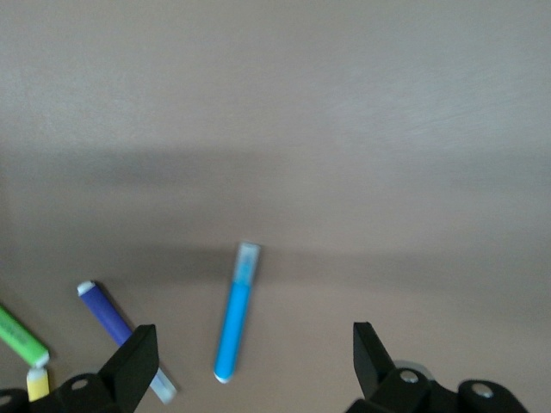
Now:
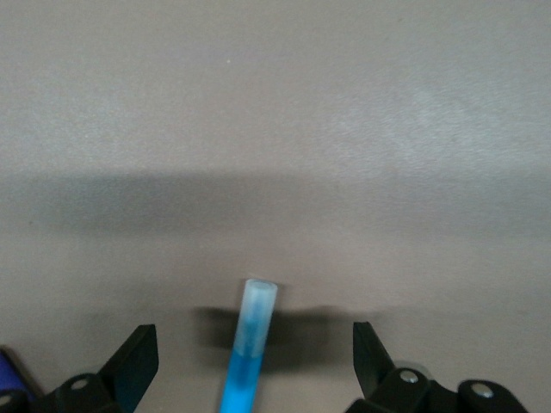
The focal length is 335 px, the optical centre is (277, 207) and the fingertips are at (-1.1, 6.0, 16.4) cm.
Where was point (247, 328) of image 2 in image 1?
[240, 267]
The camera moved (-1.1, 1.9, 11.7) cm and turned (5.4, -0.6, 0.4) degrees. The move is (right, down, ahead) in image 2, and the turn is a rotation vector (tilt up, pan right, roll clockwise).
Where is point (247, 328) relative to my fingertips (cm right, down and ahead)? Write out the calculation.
In image 1: (240, 267)
Lens distortion: small
Without the rotation = (240, 267) rotated by (-5.4, 0.6, -0.4) degrees = (243, 300)
Disparity in y = 300 − 328 = -28 px
Pixels from centre = 300 − 207 = 93 px
Depth = (focal length × move down − pixels from centre × move ahead) ÷ disparity = (335 × 1.9 − 93 × 11.7) ÷ (-28) = (636.5 − 1088.1) ÷ (-28) = -451.6 ÷ (-28) = 16.1 cm
Right of the camera = (x − centre x) × depth ÷ focal length = (247 − 277) × 16.1 ÷ 335 = -1.4 cm
Down from the camera = (y − centre y) × depth ÷ focal length = (328 − 207) × 16.1 ÷ 335 = 5.8 cm
From the fingertips = (right, down, depth) − fingertips = (-1.4, 5.8, 16.1) − (-1.1, 6.0, 16.4) = (-0.3, -0.2, -0.3) cm
Would the fingertips close on that exact spot? yes
